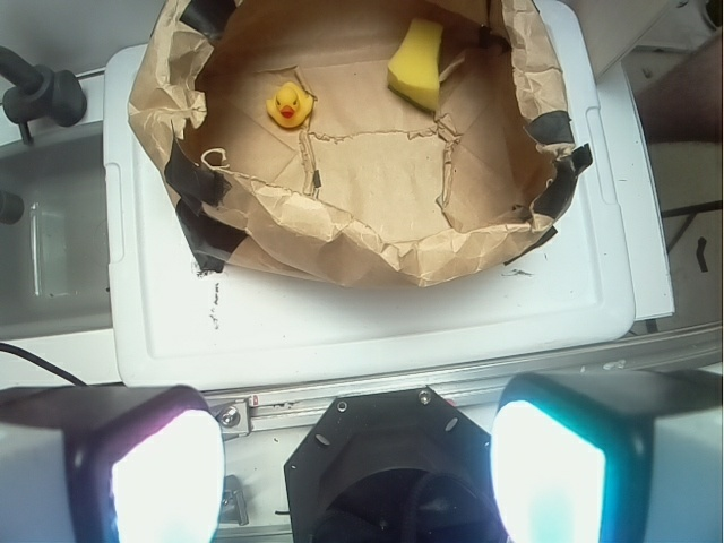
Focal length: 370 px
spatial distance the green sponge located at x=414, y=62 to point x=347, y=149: 9 centimeters
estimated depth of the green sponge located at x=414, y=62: 29 centimeters
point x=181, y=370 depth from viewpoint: 30 centimeters
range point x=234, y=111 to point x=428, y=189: 18 centimeters
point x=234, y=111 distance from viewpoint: 31 centimeters
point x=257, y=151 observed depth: 31 centimeters
